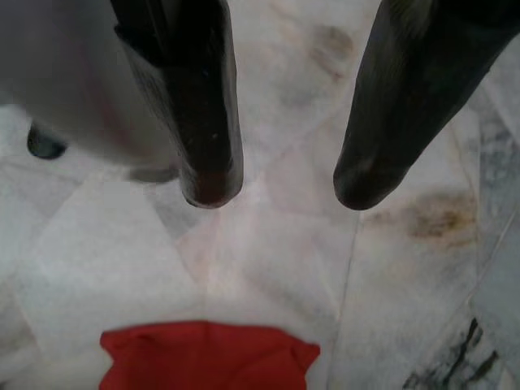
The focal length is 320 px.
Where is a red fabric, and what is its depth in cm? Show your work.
Position in the image: (203, 355)
Endpoints: (111, 355), (317, 355)
Size in pixels = 317 - 111 = 206 px
True size: about 35.8 cm
Distance from the camera = focal length * true size / size in pixels = 320 * 35.8 / 206 = 55.6 cm
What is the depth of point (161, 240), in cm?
58.9
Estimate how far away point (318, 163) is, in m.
0.624
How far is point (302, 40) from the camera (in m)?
0.626
